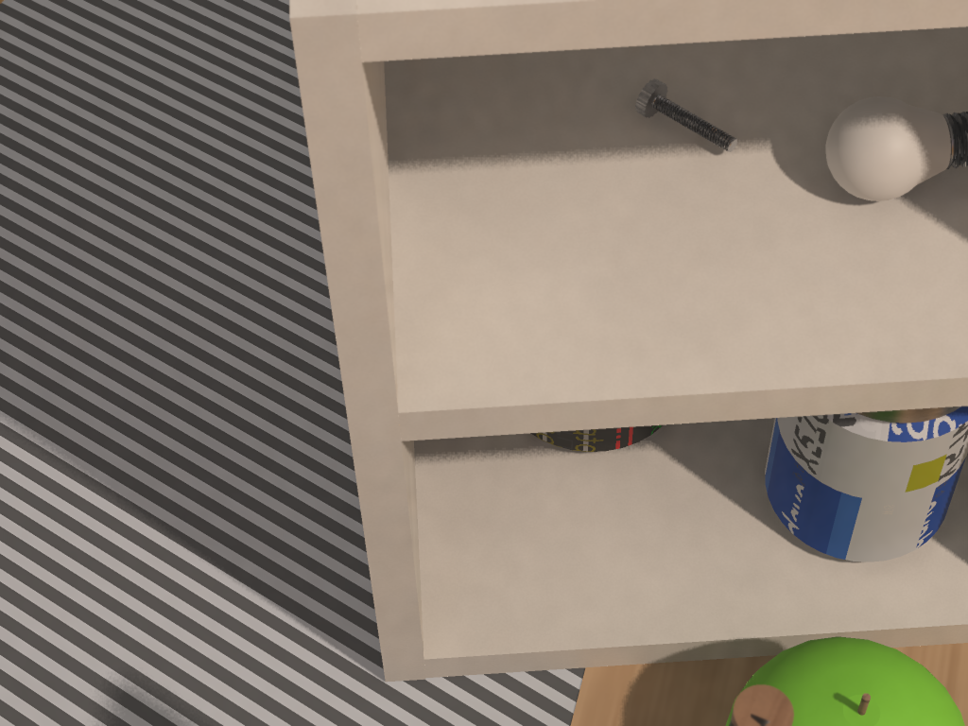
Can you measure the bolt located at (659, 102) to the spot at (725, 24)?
6.8 inches
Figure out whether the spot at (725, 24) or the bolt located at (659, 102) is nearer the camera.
The spot at (725, 24)
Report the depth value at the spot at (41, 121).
32.2 inches
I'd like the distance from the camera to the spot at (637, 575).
26.1 inches
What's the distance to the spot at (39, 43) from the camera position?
33.3 inches
